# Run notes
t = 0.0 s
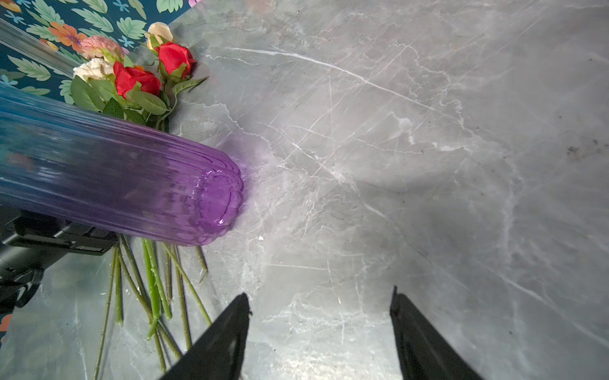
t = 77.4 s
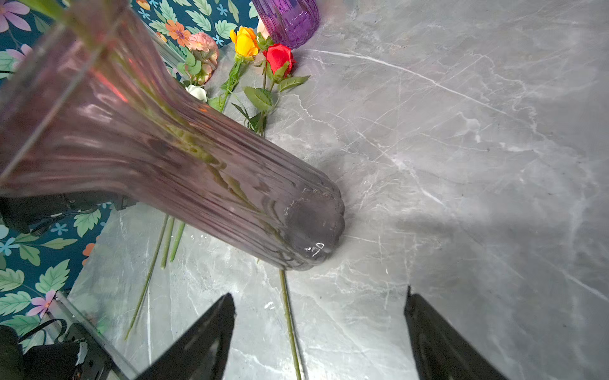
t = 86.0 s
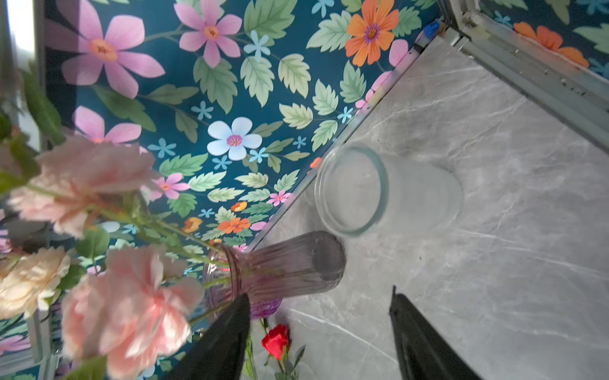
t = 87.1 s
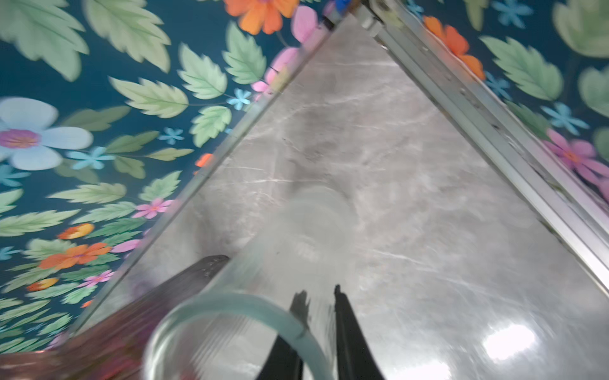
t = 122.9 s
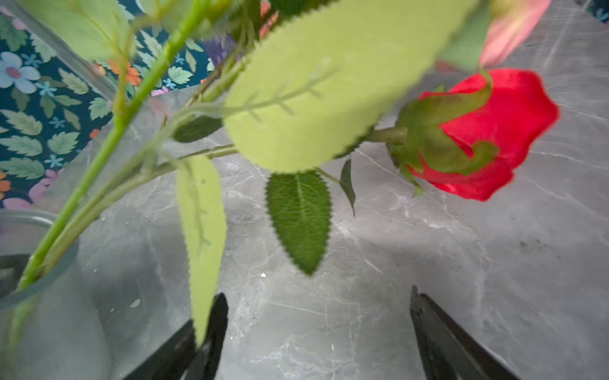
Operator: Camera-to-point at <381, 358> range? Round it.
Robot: Its depth is about 18 centimeters.
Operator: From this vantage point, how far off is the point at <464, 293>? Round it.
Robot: It's 18 centimeters away.
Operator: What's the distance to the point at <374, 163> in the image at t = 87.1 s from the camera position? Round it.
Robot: Depth: 25 centimeters.
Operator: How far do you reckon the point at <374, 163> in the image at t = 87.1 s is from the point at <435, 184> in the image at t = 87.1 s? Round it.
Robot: Somewhere around 7 centimeters.
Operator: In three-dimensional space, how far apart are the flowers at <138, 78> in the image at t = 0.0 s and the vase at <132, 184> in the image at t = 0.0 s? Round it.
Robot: Looks like 27 centimeters.
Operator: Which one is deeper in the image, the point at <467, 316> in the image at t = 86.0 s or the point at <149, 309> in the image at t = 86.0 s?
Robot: The point at <467, 316> in the image at t = 86.0 s is further away.
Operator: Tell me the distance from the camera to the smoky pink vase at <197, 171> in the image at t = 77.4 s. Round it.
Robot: It's 12 centimeters away.
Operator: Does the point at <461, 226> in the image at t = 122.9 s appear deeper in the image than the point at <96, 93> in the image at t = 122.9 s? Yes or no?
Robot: No.
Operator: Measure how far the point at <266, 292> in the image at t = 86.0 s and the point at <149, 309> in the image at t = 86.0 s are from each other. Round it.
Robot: Straight line: 17 centimeters.
